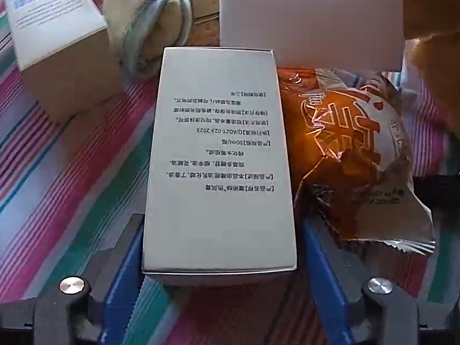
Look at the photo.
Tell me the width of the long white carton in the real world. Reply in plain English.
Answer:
49 millimetres, roughly.
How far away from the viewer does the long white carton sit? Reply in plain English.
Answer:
It's about 118 millimetres away.
